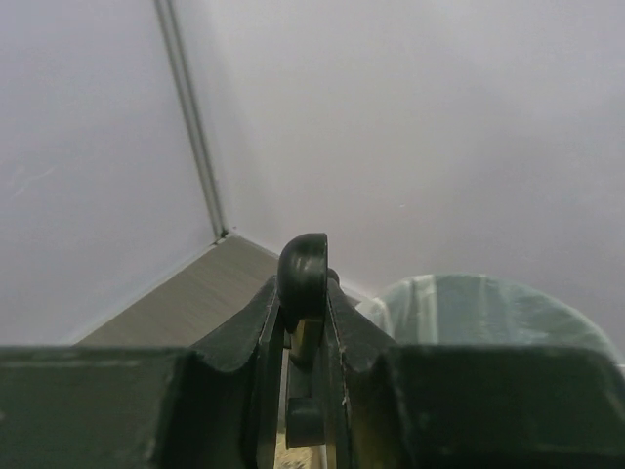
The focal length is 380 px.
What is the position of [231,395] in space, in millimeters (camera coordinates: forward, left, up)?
(49, 10, -20)

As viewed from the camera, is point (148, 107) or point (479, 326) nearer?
point (479, 326)

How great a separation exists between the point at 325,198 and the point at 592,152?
407mm

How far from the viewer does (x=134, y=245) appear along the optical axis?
2.693 feet

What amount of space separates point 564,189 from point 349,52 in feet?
1.07

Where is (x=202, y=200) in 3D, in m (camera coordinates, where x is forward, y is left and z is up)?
(0.929, 0.253, 0.092)

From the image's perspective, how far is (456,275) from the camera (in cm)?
43.0

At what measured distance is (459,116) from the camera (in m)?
0.48

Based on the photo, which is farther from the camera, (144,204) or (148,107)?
(144,204)

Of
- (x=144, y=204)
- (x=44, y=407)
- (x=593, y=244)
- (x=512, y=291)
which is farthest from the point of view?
(x=144, y=204)

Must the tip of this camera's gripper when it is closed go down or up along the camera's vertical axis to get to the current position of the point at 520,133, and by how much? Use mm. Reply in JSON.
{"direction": "up", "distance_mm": 142}

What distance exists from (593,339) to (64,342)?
33.13 inches

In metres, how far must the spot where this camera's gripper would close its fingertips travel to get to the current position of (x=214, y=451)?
0.10

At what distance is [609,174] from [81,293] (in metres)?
0.88

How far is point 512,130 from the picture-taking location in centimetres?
45.1

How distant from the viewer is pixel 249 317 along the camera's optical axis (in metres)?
0.10

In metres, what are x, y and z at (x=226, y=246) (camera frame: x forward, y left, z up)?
(0.924, 0.195, -0.019)

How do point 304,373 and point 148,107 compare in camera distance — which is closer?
point 304,373

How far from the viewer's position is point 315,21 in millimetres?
533

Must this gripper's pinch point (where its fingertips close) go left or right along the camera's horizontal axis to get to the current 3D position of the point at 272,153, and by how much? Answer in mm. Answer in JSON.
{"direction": "left", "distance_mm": 63}

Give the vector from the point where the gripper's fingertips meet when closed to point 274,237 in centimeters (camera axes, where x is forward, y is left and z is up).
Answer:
(73.9, 7.2, 2.0)

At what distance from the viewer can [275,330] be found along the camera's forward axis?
9.9 centimetres

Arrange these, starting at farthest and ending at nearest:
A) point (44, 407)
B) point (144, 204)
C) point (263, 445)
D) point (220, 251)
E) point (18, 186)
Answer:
point (220, 251) → point (144, 204) → point (18, 186) → point (263, 445) → point (44, 407)

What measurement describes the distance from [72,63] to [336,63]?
423mm

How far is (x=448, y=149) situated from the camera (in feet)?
1.69

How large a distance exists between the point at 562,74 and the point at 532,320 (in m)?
0.26

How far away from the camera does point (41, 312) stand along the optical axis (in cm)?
70.9
